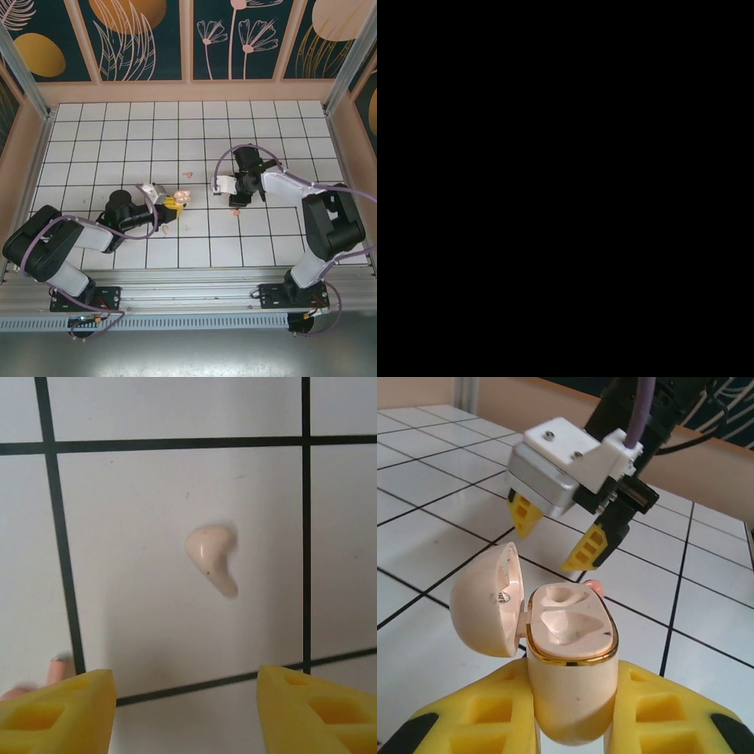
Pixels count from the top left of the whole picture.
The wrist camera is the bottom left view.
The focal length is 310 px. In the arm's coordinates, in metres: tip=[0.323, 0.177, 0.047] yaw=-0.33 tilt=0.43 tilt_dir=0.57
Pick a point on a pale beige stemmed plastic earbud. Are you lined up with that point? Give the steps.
Pale beige stemmed plastic earbud: pixel (211, 558)
Where the gripper would land: (161, 642)
Offset right in the picture: about 0.021 m
Offset up in the picture: about 0.034 m
Picture right, in the arm's axes = (cos(yaw), sin(yaw)) = (cos(-0.33), sin(-0.33)) = (0.946, -0.324)
Picture up, in the arm's axes = (-sin(yaw), cos(yaw)) = (0.324, 0.946)
Move = offset right * picture right + offset up * picture up = 0.021 * (0.946, -0.324) + 0.034 * (0.324, 0.946) = (0.031, 0.025) m
New position = tip + move = (0.323, 0.177) + (0.031, 0.025) = (0.354, 0.202) m
Length of the move = sqrt(0.031^2 + 0.025^2) = 0.040 m
Lined up (within 0.02 m)? 0.040 >= 0.02, so no
